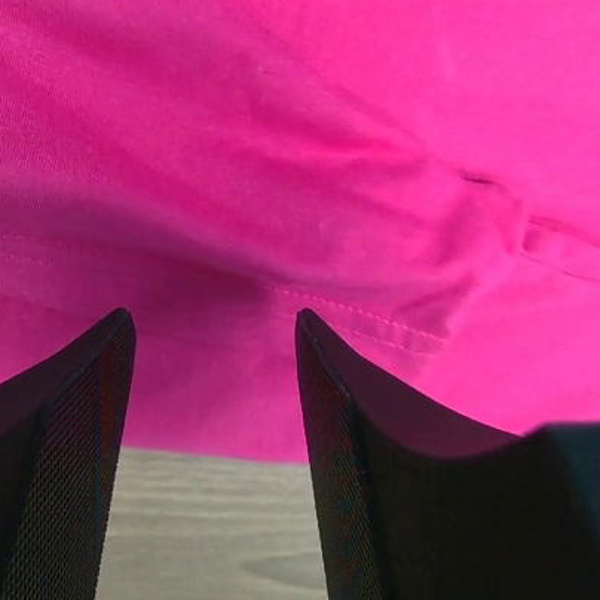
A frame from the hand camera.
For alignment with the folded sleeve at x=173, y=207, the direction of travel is left.
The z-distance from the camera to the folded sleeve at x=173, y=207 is 148 millimetres.
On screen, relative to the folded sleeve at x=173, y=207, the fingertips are lower.
